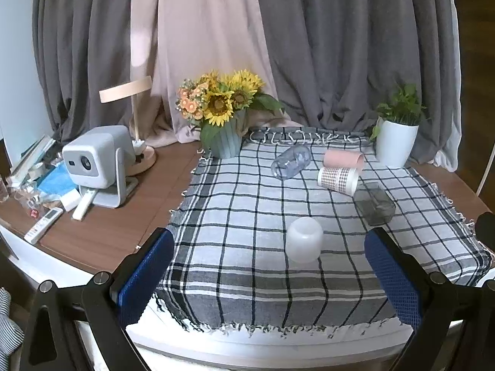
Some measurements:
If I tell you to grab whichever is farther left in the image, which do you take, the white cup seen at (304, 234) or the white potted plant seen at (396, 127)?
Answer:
The white cup.
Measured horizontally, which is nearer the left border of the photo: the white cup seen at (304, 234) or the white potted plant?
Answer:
The white cup.
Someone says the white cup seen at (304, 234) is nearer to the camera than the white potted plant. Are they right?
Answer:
Yes.
